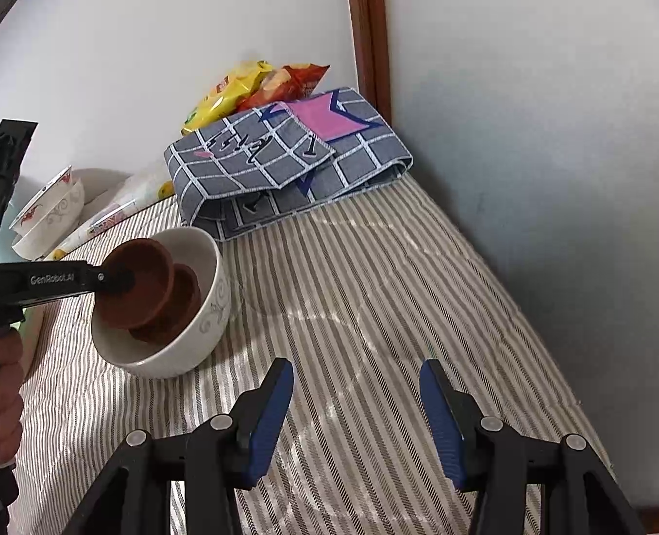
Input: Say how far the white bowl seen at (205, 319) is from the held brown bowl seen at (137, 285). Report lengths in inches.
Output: approx. 3.1 inches
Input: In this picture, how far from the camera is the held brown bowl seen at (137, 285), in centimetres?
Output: approx. 19.6 centimetres
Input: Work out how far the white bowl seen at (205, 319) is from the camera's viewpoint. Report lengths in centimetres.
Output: approx. 17.1 centimetres
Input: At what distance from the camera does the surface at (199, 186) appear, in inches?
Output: approx. 10.4 inches
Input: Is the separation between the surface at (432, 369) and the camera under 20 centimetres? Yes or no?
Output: yes
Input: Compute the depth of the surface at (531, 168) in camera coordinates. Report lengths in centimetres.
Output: approx. 26.5 centimetres
